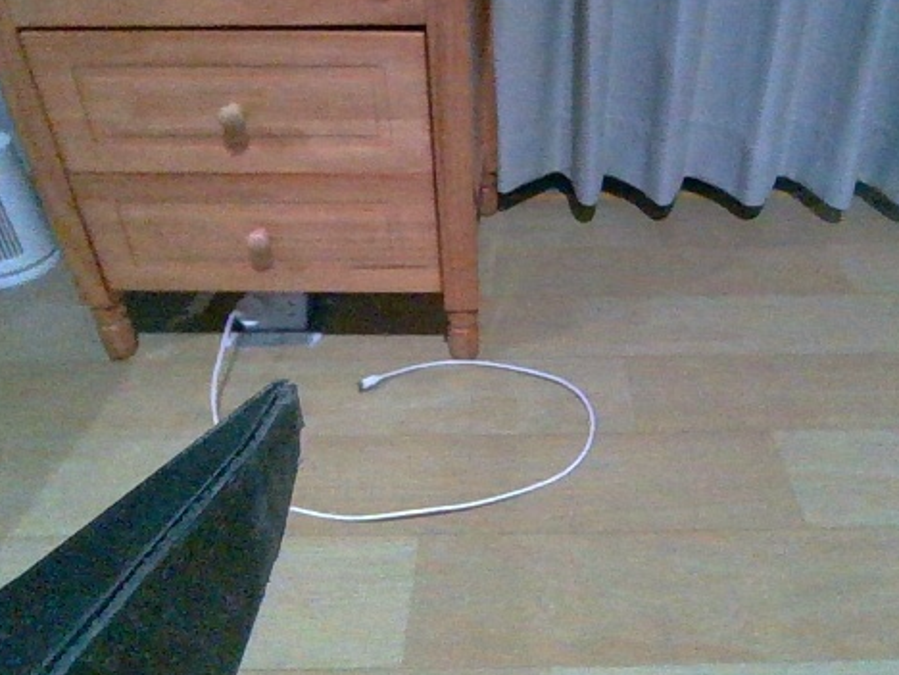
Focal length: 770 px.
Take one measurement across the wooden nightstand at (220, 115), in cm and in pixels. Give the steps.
Physical span ≈ 57.8 cm
Opposite edges: (15, 116), (495, 114)
Span in pixels = √((495 - 15)² + (116 - 114)²) = 480 px
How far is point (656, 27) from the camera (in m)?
1.04
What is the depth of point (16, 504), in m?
0.73
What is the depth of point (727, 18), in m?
1.03
